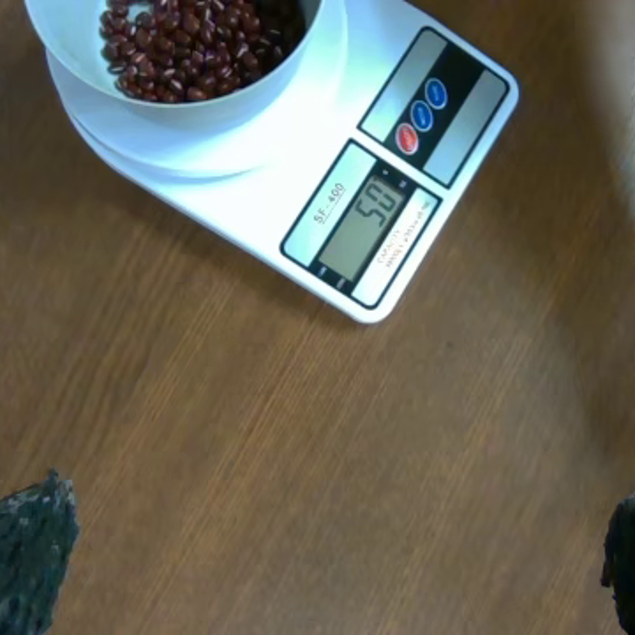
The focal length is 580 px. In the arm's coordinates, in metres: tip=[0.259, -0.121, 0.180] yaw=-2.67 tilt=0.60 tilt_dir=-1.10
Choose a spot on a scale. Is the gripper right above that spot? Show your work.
Scale: pixel (327, 184)
Where the gripper would land: (345, 443)
Offset right in the picture ~ -0.011 m
Offset up in the picture ~ 0.126 m
Picture right, in the arm's axes = (cos(yaw), sin(yaw)) = (cos(-2.67), sin(-2.67)) = (-0.891, -0.454)
Picture up, in the arm's axes = (-sin(yaw), cos(yaw)) = (0.454, -0.891)
Move = offset right * picture right + offset up * picture up = -0.011 * (-0.891, -0.454) + 0.126 * (0.454, -0.891) = (0.067, -0.107) m
Goal = tip + move = (0.259, -0.121) + (0.067, -0.107) = (0.326, -0.228) m
Distance to move = sqrt(0.067**2 + (-0.107)**2) = 0.126 m
Lined up (within 0.02 m)? 0.126 >= 0.02, so no
